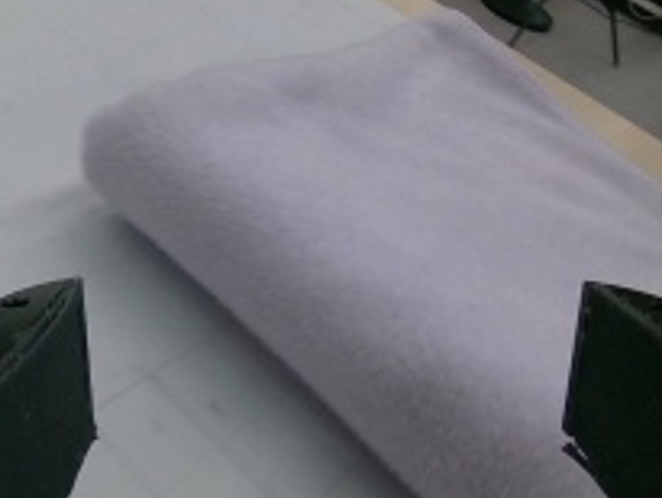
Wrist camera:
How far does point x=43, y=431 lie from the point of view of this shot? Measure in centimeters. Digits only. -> 7.6
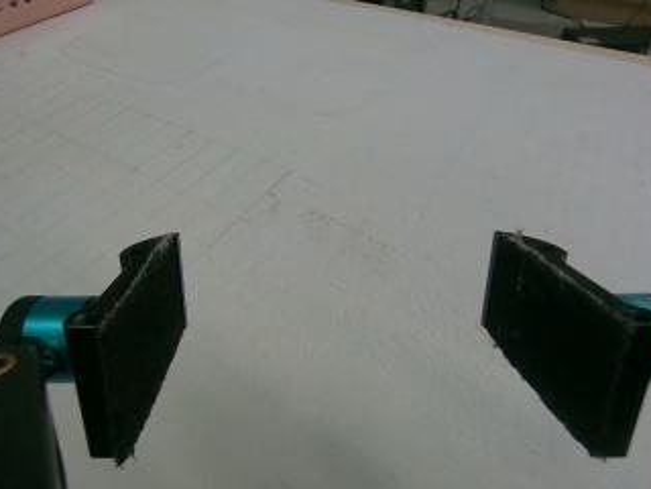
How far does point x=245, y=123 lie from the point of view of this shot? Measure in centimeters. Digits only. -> 28.7
